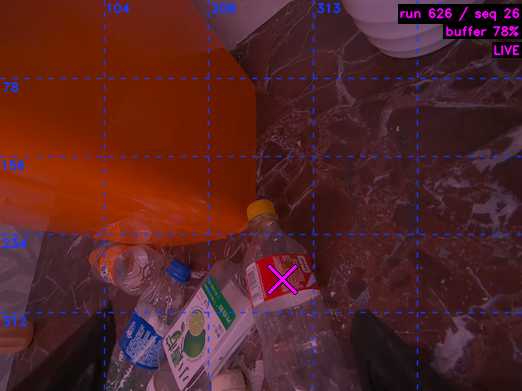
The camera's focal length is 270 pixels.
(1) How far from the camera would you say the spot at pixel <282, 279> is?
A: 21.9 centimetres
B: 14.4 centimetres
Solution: A
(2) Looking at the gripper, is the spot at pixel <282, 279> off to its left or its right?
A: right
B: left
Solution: A
